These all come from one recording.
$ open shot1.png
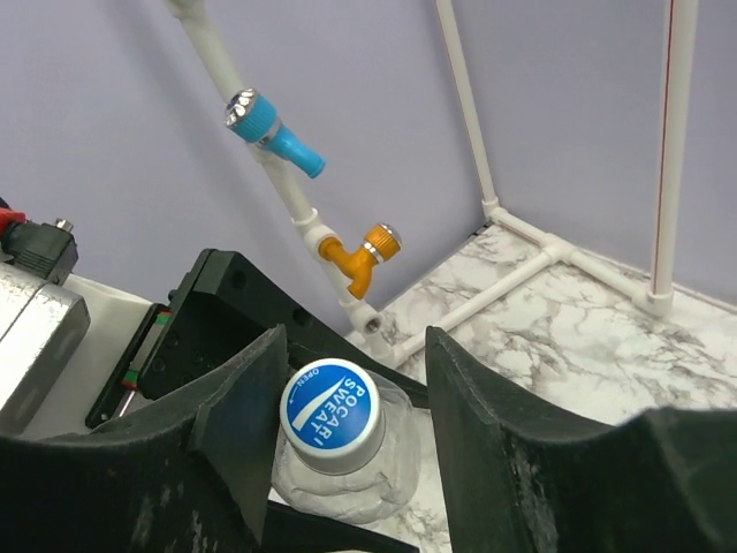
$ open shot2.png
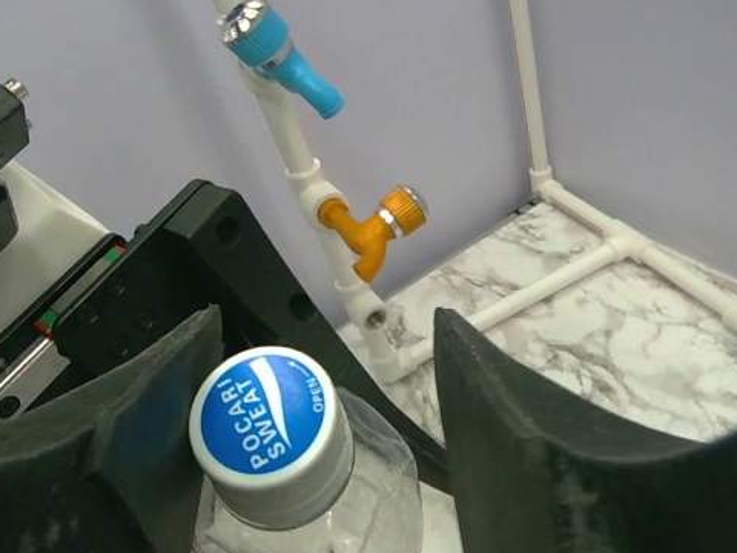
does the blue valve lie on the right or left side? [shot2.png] left
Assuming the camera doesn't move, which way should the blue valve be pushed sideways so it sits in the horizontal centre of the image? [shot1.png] right
